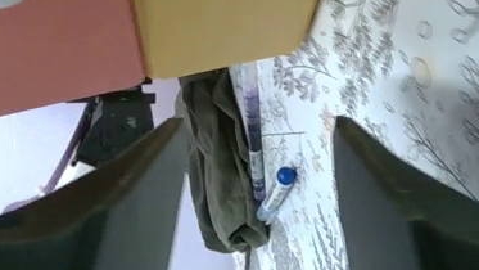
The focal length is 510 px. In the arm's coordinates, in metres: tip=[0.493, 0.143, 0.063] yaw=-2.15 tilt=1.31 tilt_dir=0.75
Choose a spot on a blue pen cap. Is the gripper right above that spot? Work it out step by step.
Blue pen cap: pixel (287, 175)
Spot straight below the gripper: (404, 99)
Error right in the image ≈ -0.094 m
Error up in the image ≈ -0.138 m
Image right, in the arm's axes = (cos(yaw), sin(yaw)) = (cos(-2.15), sin(-2.15)) = (-0.547, -0.837)
Image up, in the arm's axes = (-sin(yaw), cos(yaw)) = (0.837, -0.547)
Move = error right × image right + error up × image up = -0.094 × (-0.547, -0.837) + (-0.138) × (0.837, -0.547) = (-0.064, 0.154) m
New position = tip + move = (0.493, 0.143) + (-0.064, 0.154) = (0.429, 0.297) m
Length of the move = √((-0.064)² + 0.154²) = 0.167 m
Lined up (within 0.02 m)? 0.167 ≥ 0.02, so no
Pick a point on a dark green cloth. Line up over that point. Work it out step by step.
Dark green cloth: pixel (218, 149)
Spot straight below the gripper: (404, 99)
Error right in the image ≈ -0.221 m
Error up in the image ≈ -0.237 m
Image right, in the arm's axes = (cos(yaw), sin(yaw)) = (cos(-2.15), sin(-2.15)) = (-0.547, -0.837)
Image up, in the arm's axes = (-sin(yaw), cos(yaw)) = (0.837, -0.547)
Move = error right × image right + error up × image up = -0.221 × (-0.547, -0.837) + (-0.237) × (0.837, -0.547) = (-0.077, 0.315) m
New position = tip + move = (0.493, 0.143) + (-0.077, 0.315) = (0.416, 0.458) m
Length of the move = √((-0.077)² + 0.315²) = 0.324 m
Lined up before moving (within 0.02 m)? 0.324 ≥ 0.02, so no
